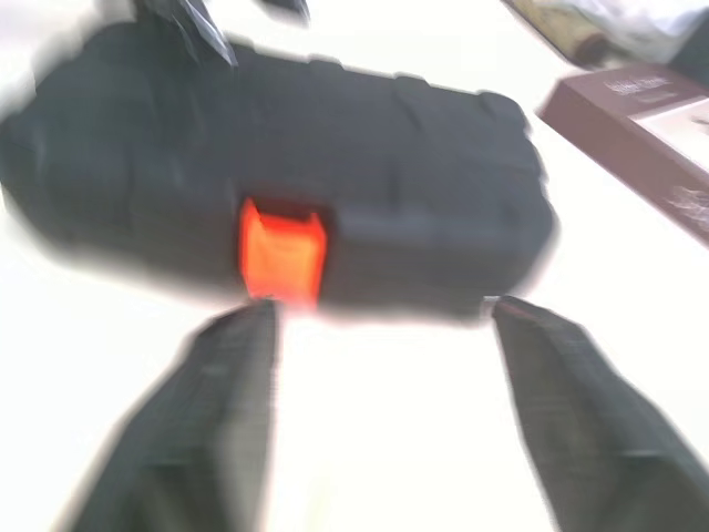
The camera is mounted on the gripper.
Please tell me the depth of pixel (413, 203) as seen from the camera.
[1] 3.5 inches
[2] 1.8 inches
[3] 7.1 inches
[3]
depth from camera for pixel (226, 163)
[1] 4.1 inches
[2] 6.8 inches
[2]
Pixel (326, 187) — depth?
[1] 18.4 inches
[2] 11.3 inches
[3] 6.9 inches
[3]
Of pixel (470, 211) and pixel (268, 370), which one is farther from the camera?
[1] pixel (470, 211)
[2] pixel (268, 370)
[1]
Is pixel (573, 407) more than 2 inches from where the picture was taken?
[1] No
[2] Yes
[2]
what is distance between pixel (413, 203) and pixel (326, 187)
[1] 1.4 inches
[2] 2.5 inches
[1]
